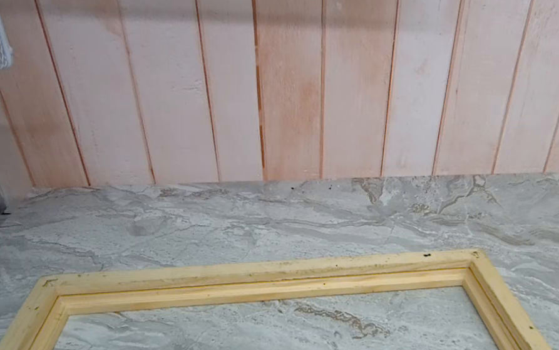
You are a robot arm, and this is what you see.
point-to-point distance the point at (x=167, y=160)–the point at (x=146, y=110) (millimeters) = 51
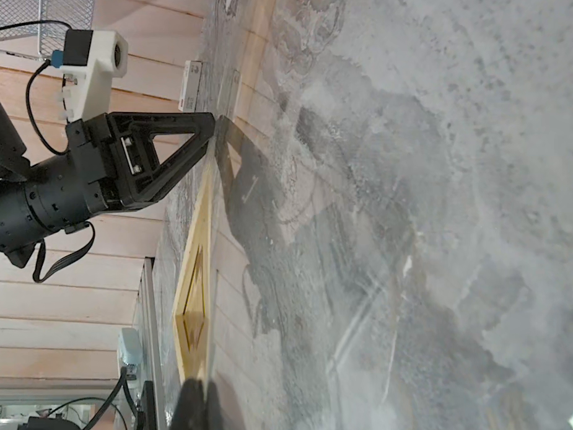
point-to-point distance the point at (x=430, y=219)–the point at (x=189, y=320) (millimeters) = 290
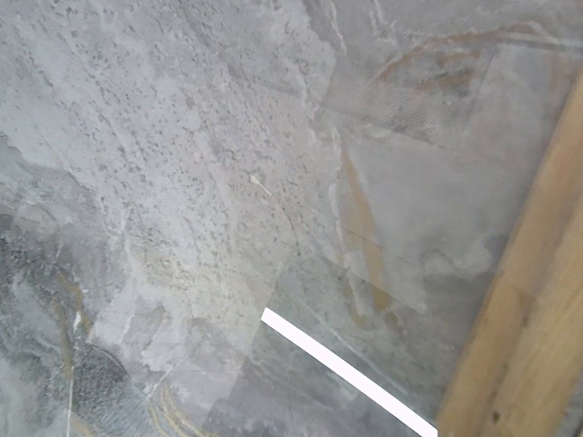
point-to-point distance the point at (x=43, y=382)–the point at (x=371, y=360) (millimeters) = 129
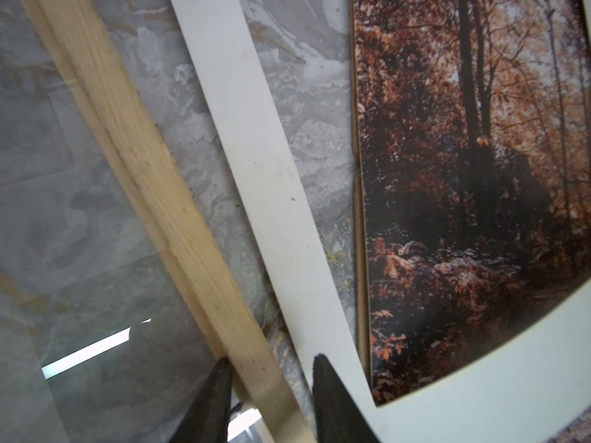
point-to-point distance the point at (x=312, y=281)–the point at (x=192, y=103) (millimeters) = 90
